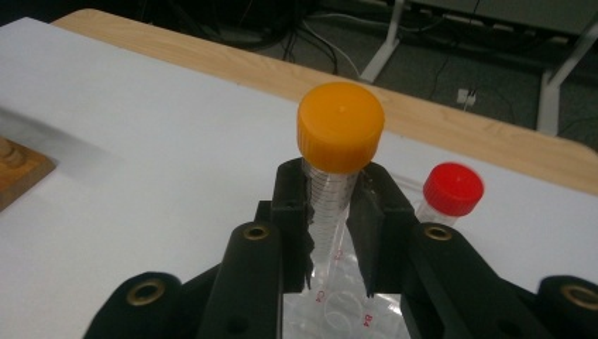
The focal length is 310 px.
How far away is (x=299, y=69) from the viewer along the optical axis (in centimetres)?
42.9

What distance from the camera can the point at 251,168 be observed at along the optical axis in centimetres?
29.0

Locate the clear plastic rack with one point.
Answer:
(339, 302)

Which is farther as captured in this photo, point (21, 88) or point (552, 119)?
point (552, 119)

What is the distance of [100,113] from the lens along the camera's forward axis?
33.8 centimetres

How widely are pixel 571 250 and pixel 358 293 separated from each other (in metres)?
0.182

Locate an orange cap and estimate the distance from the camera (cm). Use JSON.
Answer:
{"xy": [340, 127], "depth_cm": 5.7}

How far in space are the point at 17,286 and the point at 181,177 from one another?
0.137 m

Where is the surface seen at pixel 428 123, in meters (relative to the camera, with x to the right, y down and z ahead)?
(0.152, -0.053, 0.359)

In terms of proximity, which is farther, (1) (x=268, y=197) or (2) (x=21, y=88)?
(2) (x=21, y=88)

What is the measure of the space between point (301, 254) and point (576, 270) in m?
0.262

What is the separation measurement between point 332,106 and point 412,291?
0.160 feet

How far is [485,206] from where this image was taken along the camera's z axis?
0.264 meters

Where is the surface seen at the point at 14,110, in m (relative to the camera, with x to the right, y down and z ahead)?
(-0.317, -0.065, 0.340)

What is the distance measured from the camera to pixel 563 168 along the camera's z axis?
0.316 m

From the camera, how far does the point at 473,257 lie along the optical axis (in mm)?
62

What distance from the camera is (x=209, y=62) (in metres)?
0.440

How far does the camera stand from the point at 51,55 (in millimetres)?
413

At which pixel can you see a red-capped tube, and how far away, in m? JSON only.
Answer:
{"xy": [453, 189], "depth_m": 0.119}

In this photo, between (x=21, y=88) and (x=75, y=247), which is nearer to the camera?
(x=75, y=247)
